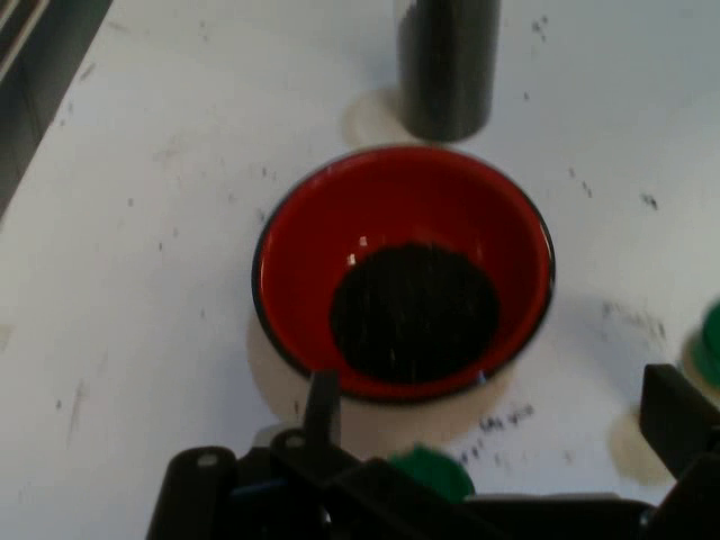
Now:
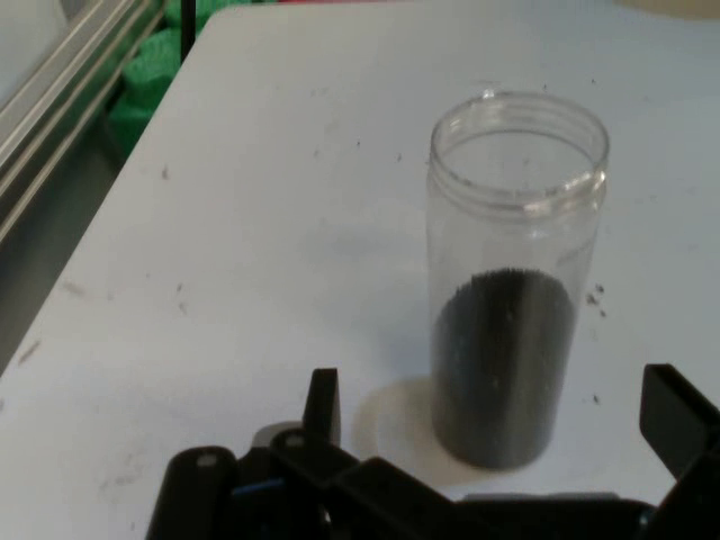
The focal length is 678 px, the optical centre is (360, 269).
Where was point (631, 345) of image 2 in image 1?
[560, 60]
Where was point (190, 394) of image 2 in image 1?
[216, 99]
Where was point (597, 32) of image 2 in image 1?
out of view
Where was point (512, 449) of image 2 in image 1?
[454, 123]
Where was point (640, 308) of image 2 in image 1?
[573, 33]
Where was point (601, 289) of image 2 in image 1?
[545, 20]
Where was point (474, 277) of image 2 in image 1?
out of view
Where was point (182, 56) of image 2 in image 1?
out of view
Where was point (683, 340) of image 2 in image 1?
[601, 54]
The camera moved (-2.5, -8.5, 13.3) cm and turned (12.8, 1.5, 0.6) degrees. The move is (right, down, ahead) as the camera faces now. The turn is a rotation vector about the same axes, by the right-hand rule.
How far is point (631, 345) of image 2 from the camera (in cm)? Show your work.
Same point in image 1: (560, 60)
Lens distortion: small
Corrected for the turn = (560, 60) rotated by (-12.8, -1.5, -0.6) degrees = (532, 217)
Disparity in y = 217 - 345 = -128 px
Pixels from centre = 217 - 269 = -52 px
Depth = (focal length * move down - pixels from centre * move ahead) / disparity = (678 * (-8.5) - (-52) * 13.3) / (-128) = (-5763 - (-691.6)) / (-128) = -5071.4 / (-128) = 39.6 cm
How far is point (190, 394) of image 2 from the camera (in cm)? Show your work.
Same point in image 1: (216, 99)
Lens distortion: small
Corrected for the turn = (216, 99) rotated by (-12.8, -1.5, -0.6) degrees = (201, 255)
Disparity in y = 255 - 394 = -139 px
Pixels from centre = 255 - 269 = -14 px
Depth = (focal length * move down - pixels from centre * move ahead) / disparity = (678 * (-8.5) - (-14) * 13.3) / (-139) = (-5763 - (-186.2)) / (-139) = -5576.8 / (-139) = 40.1 cm
